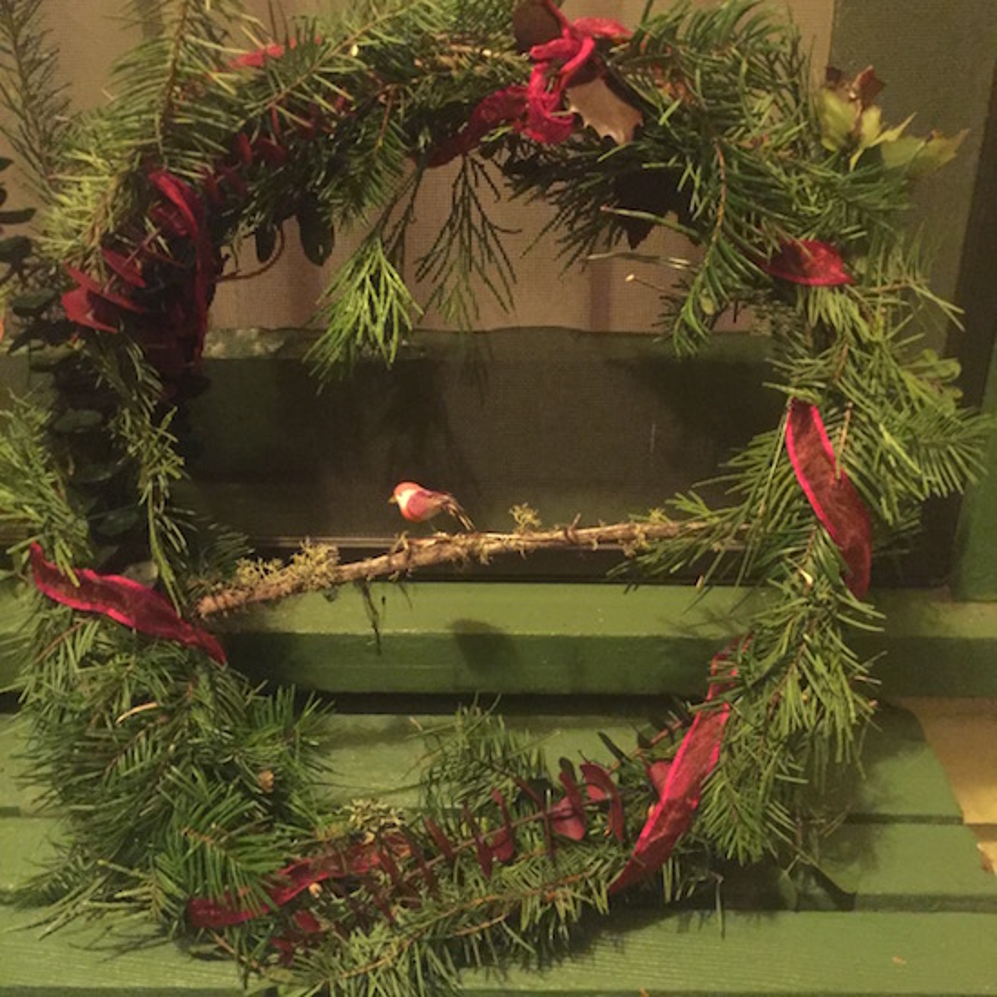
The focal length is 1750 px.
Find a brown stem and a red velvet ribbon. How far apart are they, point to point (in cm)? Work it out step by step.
Brown stem: pixel (450, 555), depth ≈ 100.8 cm
Red velvet ribbon: pixel (678, 791), depth ≈ 97.8 cm
Difference across the image ≈ 18.4 cm
Depth difference = 100.8 - 97.8 = 3.0 cm
Straight-line distance = √(difference across the image² + depth difference²) = √(18.4² + 3.0²) = 18.6 cm
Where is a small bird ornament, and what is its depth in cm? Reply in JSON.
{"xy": [426, 504], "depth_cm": 103.6}
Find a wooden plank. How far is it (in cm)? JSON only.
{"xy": [901, 774], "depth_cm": 112.0}
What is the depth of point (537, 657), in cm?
112.3
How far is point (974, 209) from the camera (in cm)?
105.0
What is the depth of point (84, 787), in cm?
99.4
